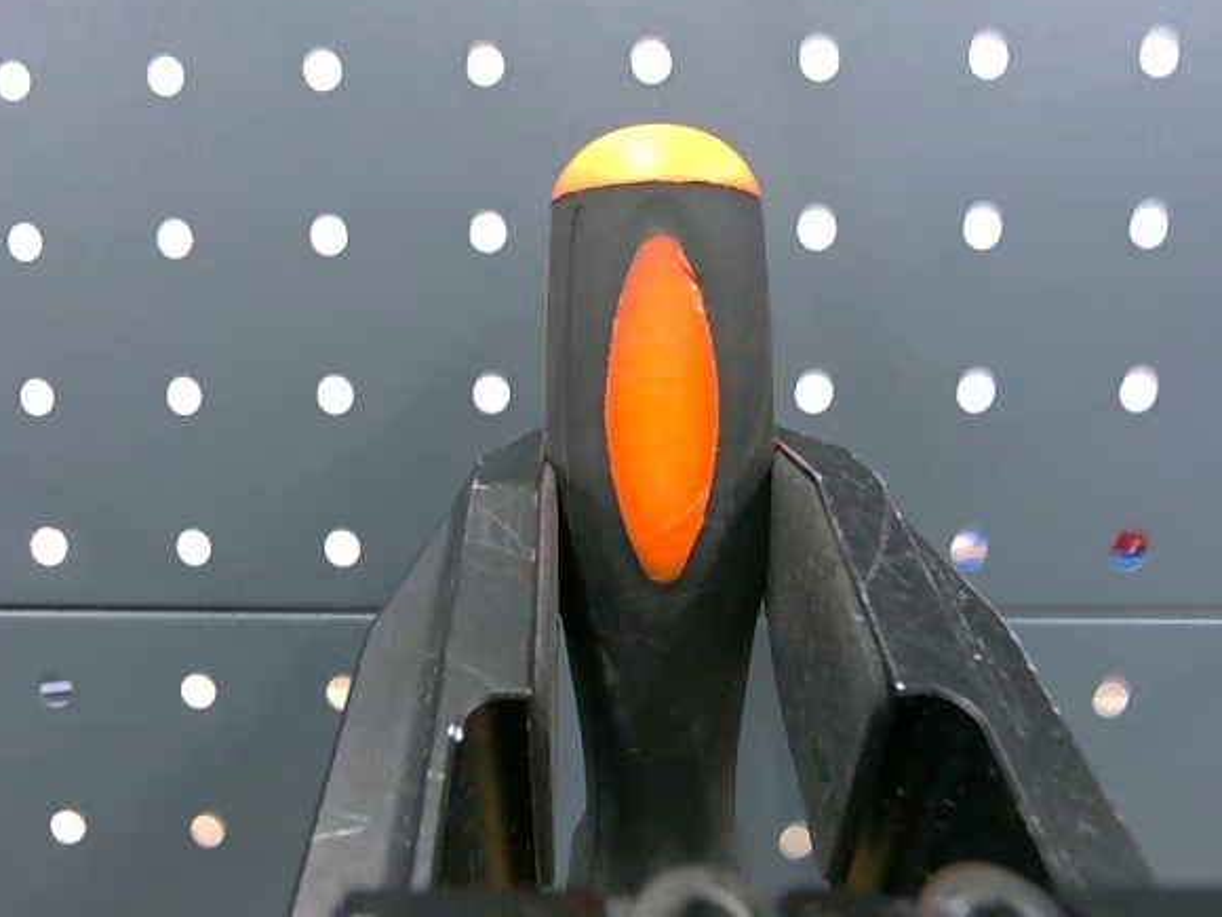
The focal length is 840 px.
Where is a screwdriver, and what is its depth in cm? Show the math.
Location: (654, 388)
Endpoints: (659, 125), (659, 869)
Apparent size = 869 - 125 = 744 px
True size ≈ 7.5 cm
Depth = focal length * true size / apparent size = 840 * 7.5 / 744 = 8.5 cm
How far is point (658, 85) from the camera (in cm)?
13.5
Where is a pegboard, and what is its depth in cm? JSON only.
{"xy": [230, 159], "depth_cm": 13.6}
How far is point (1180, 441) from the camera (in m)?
0.133
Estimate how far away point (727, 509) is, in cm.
8.0
